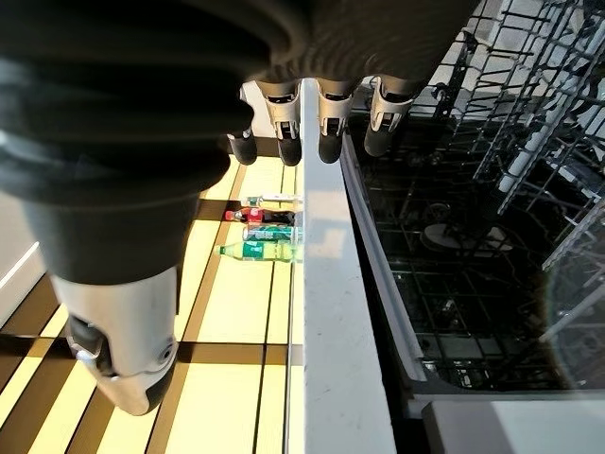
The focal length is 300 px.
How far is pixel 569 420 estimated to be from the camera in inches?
5.30

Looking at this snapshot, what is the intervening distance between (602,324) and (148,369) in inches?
10.53

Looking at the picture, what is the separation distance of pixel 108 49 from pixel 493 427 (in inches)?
7.19

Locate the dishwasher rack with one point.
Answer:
[473, 217]

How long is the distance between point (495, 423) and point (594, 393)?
0.214 feet

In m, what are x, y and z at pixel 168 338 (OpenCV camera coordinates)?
(-0.037, 0.030, 0.092)

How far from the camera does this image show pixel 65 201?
0.055 meters

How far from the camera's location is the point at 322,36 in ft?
0.229

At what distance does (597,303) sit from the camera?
7.71 inches

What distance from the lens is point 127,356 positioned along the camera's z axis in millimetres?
85

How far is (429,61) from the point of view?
81mm

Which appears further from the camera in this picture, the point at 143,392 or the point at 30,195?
the point at 143,392

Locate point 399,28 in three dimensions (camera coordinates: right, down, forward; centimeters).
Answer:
(2.6, -4.9, 6.9)

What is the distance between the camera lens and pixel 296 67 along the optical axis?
0.264 feet

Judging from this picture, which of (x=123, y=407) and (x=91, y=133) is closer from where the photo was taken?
(x=91, y=133)

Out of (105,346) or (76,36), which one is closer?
(76,36)

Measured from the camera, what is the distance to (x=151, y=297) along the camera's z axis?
0.079m
